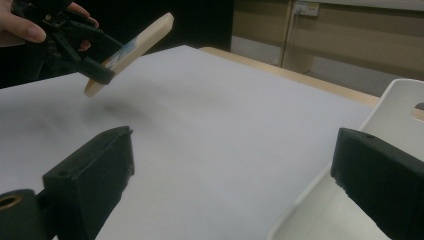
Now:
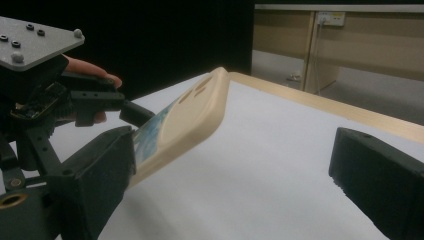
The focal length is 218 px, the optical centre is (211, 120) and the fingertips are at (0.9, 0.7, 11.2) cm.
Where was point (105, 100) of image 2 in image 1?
[91, 31]
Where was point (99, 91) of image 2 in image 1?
[87, 25]
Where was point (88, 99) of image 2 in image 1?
[81, 27]
